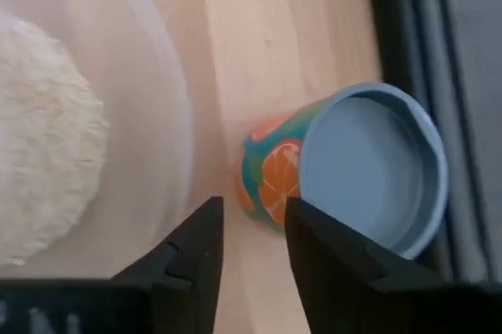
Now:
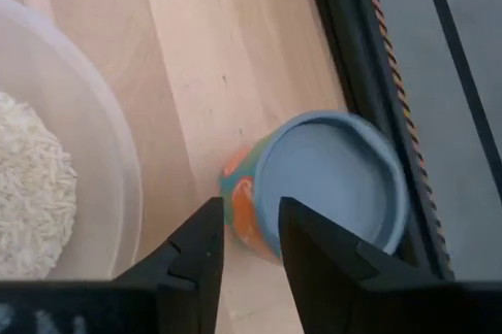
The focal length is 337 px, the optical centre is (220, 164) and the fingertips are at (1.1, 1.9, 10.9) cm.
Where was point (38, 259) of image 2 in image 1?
[59, 214]
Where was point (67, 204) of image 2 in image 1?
[95, 157]
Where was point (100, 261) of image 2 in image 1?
[132, 222]
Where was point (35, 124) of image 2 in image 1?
[66, 64]
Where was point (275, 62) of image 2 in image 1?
[320, 33]
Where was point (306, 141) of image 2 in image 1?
[351, 115]
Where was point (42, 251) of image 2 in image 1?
[65, 205]
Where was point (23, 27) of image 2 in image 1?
out of view
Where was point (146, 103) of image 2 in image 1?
[183, 59]
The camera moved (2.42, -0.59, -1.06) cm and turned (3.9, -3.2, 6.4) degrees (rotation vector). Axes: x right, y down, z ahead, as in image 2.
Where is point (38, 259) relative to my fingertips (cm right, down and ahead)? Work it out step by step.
Match in image 1: (59, 214)
Lens distortion: small
With the camera's turn undone = (59, 214) rotated by (-3.9, 3.2, -6.4) degrees = (87, 253)
Disparity in x = 87 − 38 = 49 px
Pixels from centre = 87 − 220 = -133 px
Depth = (focal length × move right − pixels from centre × move ahead) / disparity = (337 × 2.42 − (-133) × (-1.06)) / 49 = (815.54 − 140.98) / 49 = 674.56 / 49 = 13.8 cm
Right of the camera = (x − centre x) × depth / focal length = (38 − 220) × 13.8 / 337 = -7.5 cm
Down from the camera = (y − centre y) × depth / focal length = (259 − 164) × 13.8 / 337 = 3.9 cm
Offset = (right, down, depth) − fingertips = (-7.5, 3.9, 13.8) − (1.1, 1.9, 10.9) = (-8.6, 2.0, 2.9) cm
If I closed now, would that point be between the fingertips? no
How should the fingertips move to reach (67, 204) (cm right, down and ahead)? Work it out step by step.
Match in image 1: (95, 157)
Lens distortion: small
With the camera's turn undone = (95, 157) rotated by (-3.9, 3.2, -6.4) degrees = (117, 193)
Disparity in x = 117 − 67 = 50 px
Pixels from centre = 117 − 220 = -103 px
Depth = (focal length × move right − pixels from centre × move ahead) / disparity = (337 × 2.42 − (-103) × (-1.06)) / 50 = (815.54 − 109.18) / 50 = 706.36 / 50 = 14.1 cm
Right of the camera = (x − centre x) × depth / focal length = (67 − 220) × 14.1 / 337 = -6.4 cm
Down from the camera = (y − centre y) × depth / focal length = (204 − 164) × 14.1 / 337 = 1.7 cm
Offset = (right, down, depth) − fingertips = (-6.4, 1.7, 14.1) − (1.1, 1.9, 10.9) = (-7.5, -0.2, 3.2) cm
If I closed now, would that point be between the fingertips? no
